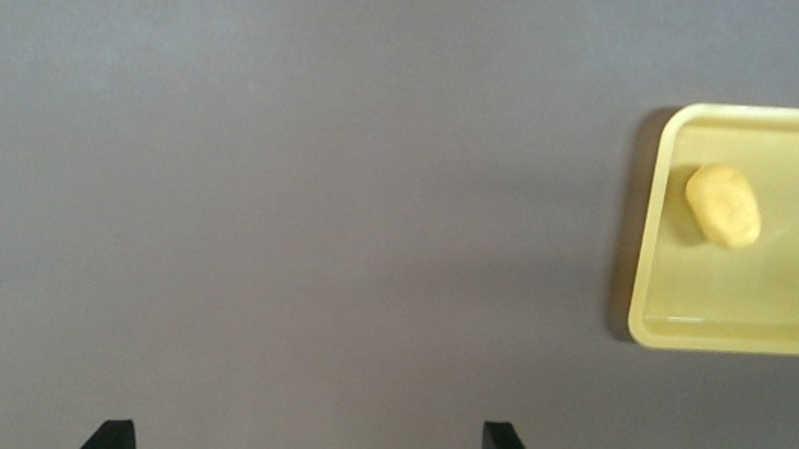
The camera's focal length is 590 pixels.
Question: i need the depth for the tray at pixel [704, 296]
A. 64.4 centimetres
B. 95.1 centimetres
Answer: A

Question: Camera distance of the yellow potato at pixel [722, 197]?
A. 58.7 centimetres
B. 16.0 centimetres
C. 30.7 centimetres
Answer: A

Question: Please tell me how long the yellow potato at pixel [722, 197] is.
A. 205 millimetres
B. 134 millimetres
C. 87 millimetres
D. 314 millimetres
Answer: C

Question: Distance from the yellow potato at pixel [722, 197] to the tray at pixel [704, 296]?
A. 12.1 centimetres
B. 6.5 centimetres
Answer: A

